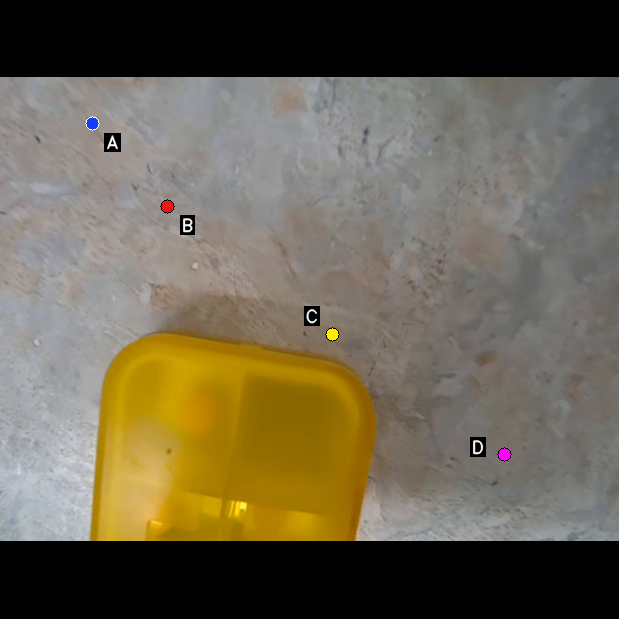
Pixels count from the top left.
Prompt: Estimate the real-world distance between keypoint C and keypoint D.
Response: Approx. 6.2 cm.

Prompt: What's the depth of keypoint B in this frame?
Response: Approx. 12.5 cm.

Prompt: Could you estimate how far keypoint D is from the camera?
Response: Approx. 12.8 cm.

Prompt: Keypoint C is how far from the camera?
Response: Approx. 12.6 cm.

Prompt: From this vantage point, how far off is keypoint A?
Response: Approx. 12.4 cm.

